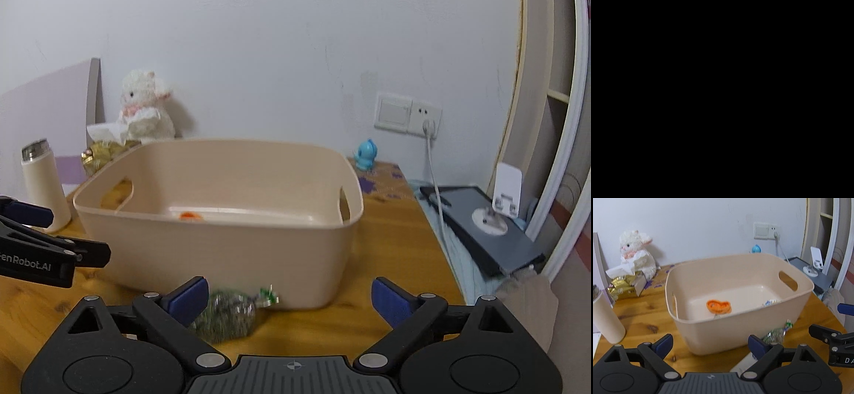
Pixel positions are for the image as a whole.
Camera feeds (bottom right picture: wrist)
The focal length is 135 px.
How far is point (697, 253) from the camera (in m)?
0.630
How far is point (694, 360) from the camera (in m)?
0.254
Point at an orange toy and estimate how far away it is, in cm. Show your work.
Pixel: (719, 306)
Endpoints: (706, 307), (731, 307)
Span in the image = 731 − 706 = 25 px
Real span ≈ 6.3 cm
Depth = focal length × real span ÷ span in the image = 135 × 6.3 ÷ 25 = 34.0 cm
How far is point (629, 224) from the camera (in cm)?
44.8
